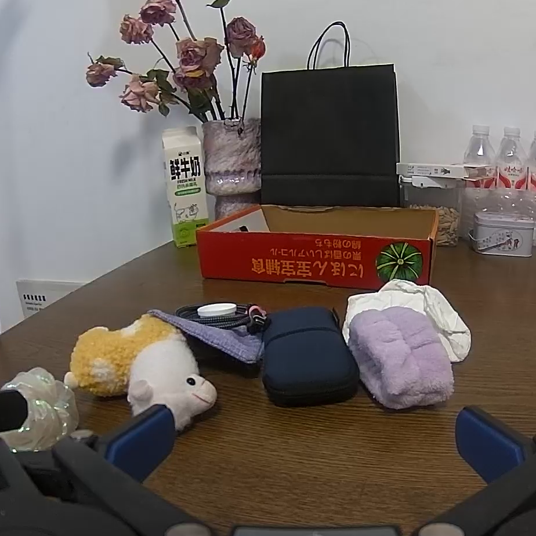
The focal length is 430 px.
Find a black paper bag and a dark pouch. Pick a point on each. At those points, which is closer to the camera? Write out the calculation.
Black paper bag: at (330, 125), depth ≈ 71.8 cm
Dark pouch: at (310, 366), depth ≈ 32.5 cm
Compare the depths: 32.5 < 71.8
Closer: dark pouch
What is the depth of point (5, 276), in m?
1.223
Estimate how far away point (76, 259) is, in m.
1.110
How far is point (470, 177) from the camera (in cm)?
66.0
